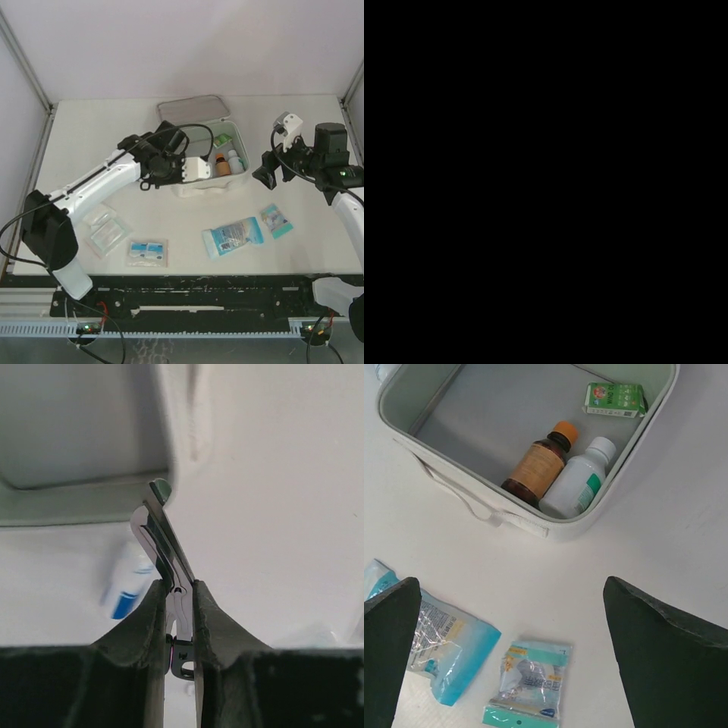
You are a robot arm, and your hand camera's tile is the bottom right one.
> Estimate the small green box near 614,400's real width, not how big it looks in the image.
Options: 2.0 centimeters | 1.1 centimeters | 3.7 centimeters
3.7 centimeters
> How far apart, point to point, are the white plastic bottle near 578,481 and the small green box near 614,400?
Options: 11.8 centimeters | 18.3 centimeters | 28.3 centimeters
11.8 centimeters
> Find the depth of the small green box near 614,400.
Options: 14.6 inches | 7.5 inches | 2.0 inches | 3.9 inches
14.6 inches
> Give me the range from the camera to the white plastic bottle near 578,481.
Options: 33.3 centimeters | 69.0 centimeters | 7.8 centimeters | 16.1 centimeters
33.3 centimeters
